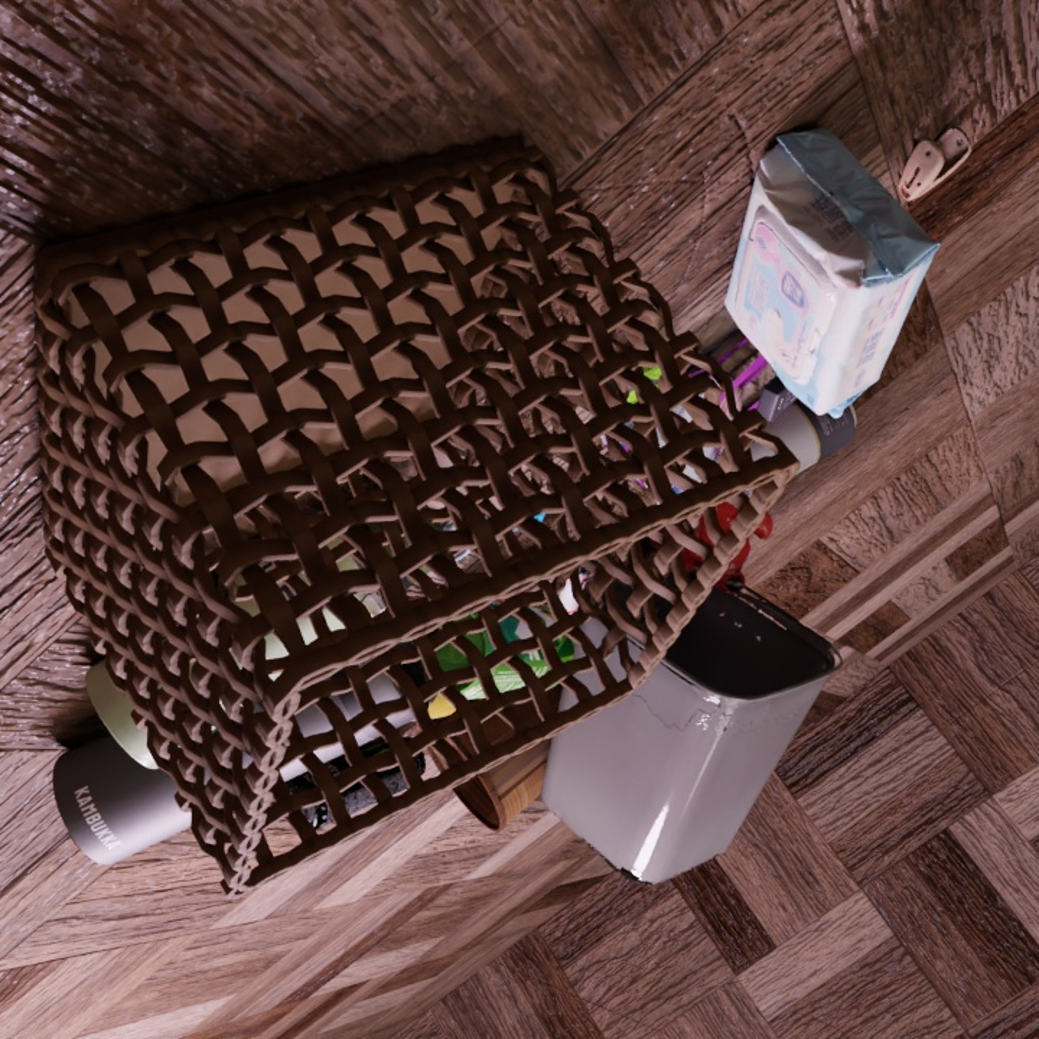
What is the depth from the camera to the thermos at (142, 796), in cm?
88.2
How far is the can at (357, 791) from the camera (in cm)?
123.6
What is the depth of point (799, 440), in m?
1.08
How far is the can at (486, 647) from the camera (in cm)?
109.8
